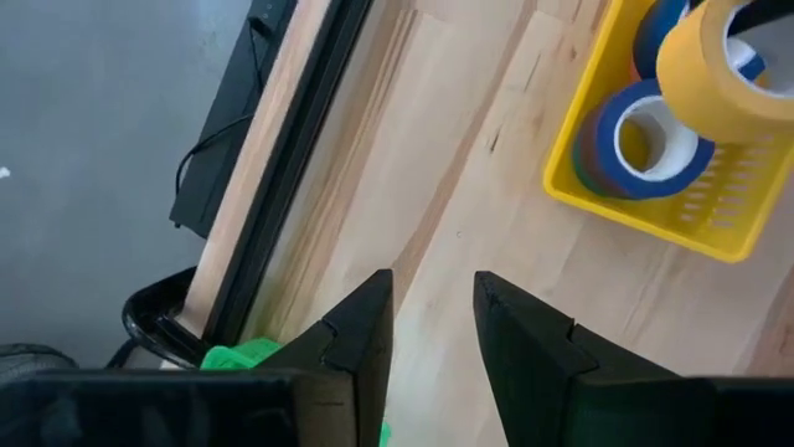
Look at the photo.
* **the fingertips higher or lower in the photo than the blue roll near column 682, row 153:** lower
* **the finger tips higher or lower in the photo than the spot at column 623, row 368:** higher
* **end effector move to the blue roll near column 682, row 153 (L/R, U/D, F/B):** 139 millimetres to the right, then 20 millimetres up, then 115 millimetres forward
